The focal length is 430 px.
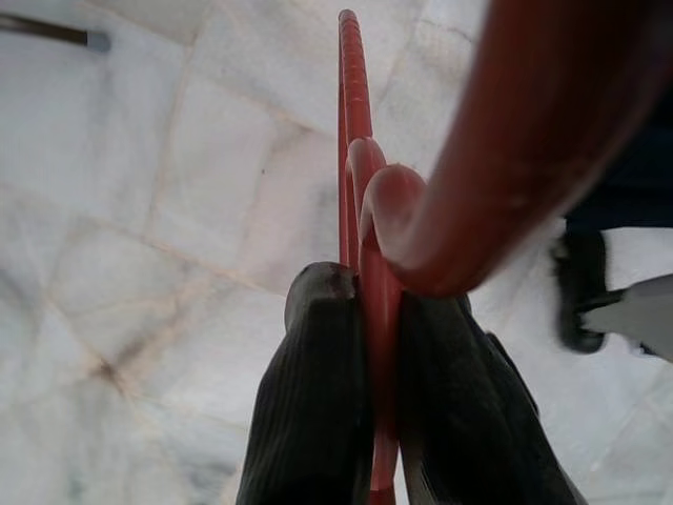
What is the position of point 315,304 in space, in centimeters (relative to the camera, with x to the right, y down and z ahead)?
(-0.4, 0.9, 7.1)

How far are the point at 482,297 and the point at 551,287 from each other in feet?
0.356

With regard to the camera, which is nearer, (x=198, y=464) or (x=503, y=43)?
(x=503, y=43)

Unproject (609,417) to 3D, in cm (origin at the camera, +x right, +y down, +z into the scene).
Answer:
(45.5, 28.0, 72.7)

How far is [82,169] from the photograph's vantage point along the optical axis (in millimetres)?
638

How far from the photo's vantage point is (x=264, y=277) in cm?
66.3

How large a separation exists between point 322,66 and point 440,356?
2.022 ft

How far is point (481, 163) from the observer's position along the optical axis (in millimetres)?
81

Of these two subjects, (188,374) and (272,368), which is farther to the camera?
(188,374)

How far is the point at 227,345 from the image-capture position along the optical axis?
683 millimetres

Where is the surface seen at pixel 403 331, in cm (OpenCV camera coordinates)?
(1.1, 1.4, 7.3)

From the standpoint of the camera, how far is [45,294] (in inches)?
26.39

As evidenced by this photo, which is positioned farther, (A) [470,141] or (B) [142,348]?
(B) [142,348]

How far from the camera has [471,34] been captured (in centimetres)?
60.7

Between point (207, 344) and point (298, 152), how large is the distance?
333mm

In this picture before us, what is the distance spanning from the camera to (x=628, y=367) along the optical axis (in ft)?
2.332

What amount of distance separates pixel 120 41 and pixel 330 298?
689 mm

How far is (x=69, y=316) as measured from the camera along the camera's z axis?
0.675m

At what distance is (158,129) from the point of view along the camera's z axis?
0.627 m

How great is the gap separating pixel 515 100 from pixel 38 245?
767 millimetres
